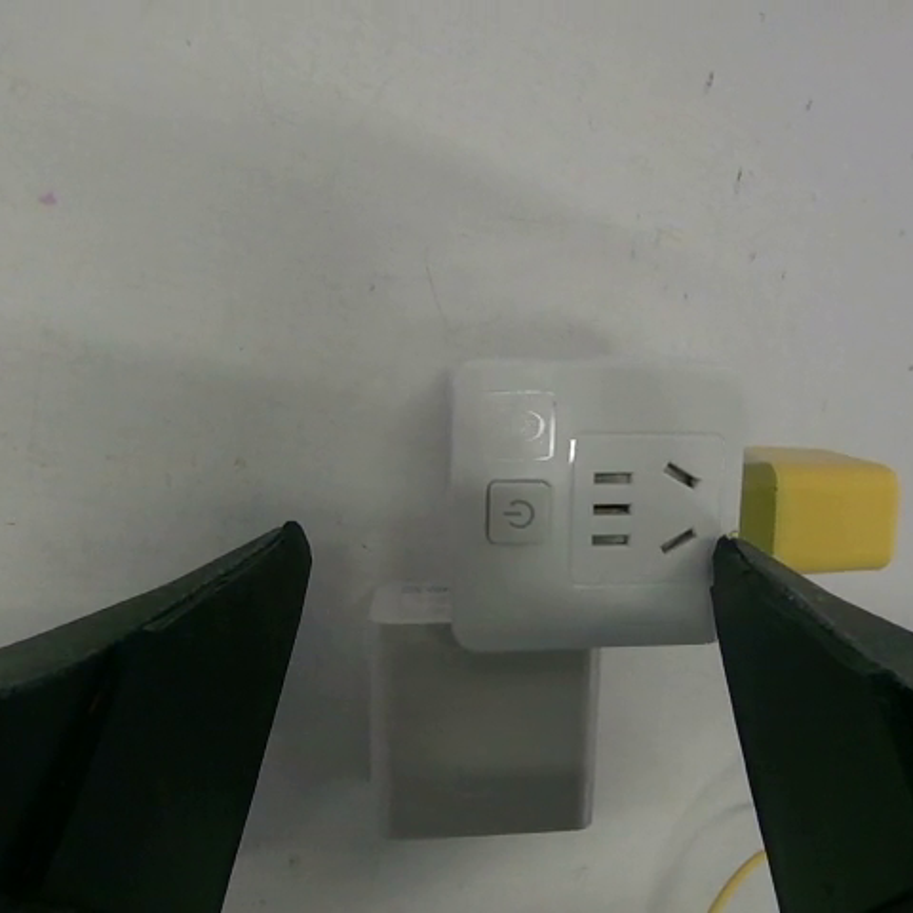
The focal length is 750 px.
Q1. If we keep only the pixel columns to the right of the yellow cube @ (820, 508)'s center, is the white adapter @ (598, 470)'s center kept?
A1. no

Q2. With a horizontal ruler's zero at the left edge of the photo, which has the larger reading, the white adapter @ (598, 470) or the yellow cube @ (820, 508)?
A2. the yellow cube

